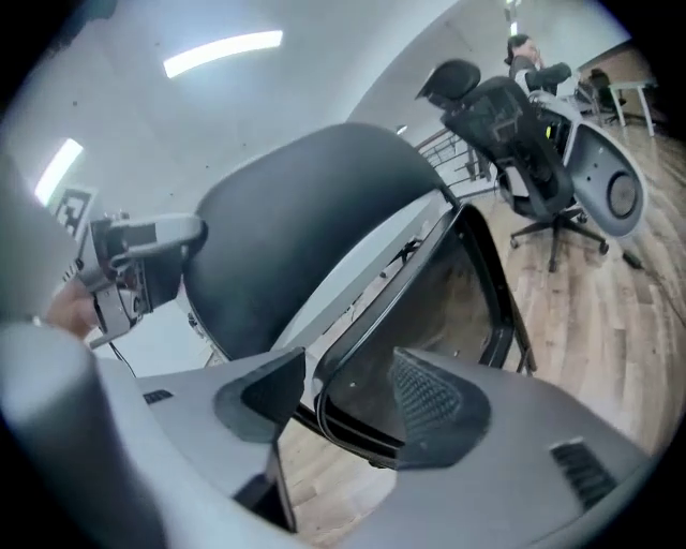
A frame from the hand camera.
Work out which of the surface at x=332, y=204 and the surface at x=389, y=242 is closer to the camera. The surface at x=332, y=204
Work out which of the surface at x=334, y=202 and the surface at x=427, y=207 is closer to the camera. The surface at x=334, y=202
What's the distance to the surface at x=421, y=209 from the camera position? Approx. 28.9 cm
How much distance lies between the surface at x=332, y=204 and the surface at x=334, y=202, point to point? Approx. 0.5 cm
